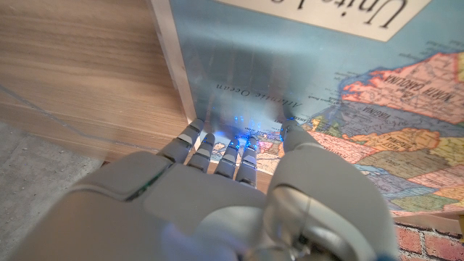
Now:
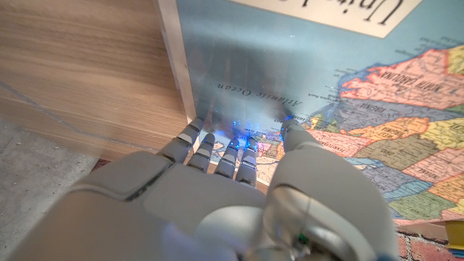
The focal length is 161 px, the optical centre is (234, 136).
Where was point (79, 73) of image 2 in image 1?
[82, 76]
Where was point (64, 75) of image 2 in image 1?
[68, 78]
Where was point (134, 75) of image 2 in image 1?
[139, 77]
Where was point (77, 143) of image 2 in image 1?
[82, 147]
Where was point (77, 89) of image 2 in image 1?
[81, 93]
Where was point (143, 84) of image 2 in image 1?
[148, 85]
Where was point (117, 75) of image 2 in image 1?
[121, 76]
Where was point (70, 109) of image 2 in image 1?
[74, 113]
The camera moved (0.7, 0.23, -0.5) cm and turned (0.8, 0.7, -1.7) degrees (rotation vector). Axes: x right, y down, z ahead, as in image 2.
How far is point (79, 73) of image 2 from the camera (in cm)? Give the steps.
Match in image 1: (82, 76)
Lens distortion: small, but non-square pixels can throw off triangulation
Depth: about 16.5 cm
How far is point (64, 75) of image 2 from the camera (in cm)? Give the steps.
Match in image 1: (68, 78)
Lens distortion: small, but non-square pixels can throw off triangulation
Depth: about 17.2 cm
